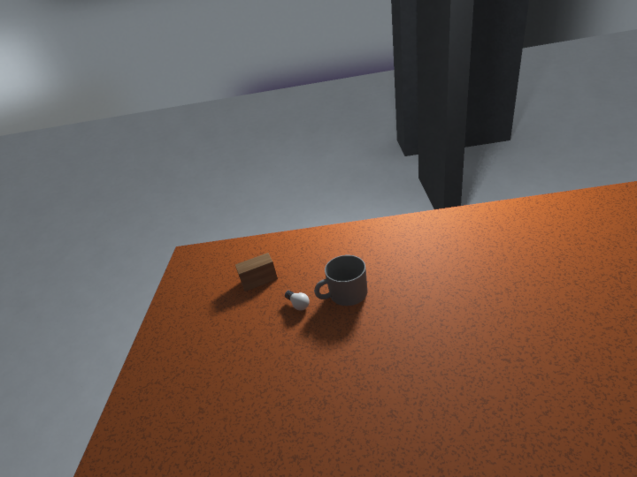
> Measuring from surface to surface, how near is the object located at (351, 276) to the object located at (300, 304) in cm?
1.6
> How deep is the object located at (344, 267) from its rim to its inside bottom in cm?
6.1
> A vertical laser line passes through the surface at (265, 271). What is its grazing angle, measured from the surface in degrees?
0
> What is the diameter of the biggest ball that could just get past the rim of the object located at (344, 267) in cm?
7.4
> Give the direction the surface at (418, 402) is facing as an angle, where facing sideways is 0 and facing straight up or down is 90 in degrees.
90
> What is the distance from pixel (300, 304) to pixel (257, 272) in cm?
13.1
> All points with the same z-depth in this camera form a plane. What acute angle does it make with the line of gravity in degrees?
35
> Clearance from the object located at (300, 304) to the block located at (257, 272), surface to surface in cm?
7.0
